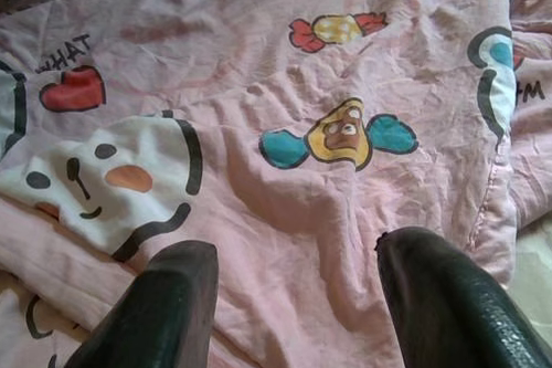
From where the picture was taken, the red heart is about 18 inches away.
